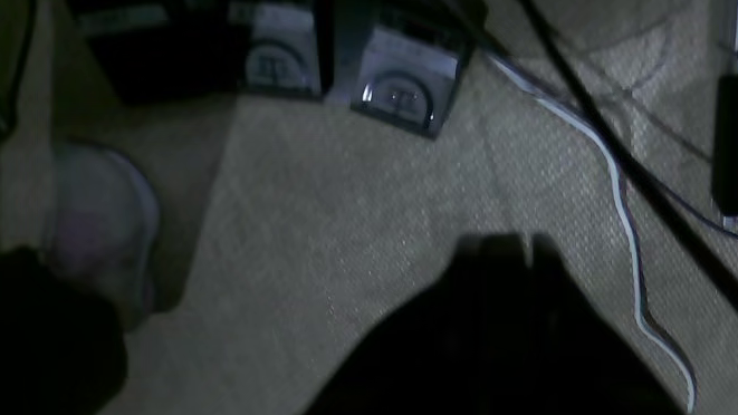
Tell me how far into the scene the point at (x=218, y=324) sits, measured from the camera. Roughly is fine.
Close to 827 millimeters.
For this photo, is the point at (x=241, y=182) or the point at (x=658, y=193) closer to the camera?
The point at (x=658, y=193) is closest.
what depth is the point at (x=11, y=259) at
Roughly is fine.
It's about 789 millimeters away.
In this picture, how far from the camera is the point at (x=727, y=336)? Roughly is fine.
The depth is 654 millimeters.
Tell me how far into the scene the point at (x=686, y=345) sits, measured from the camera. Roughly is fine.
Roughly 675 millimeters.
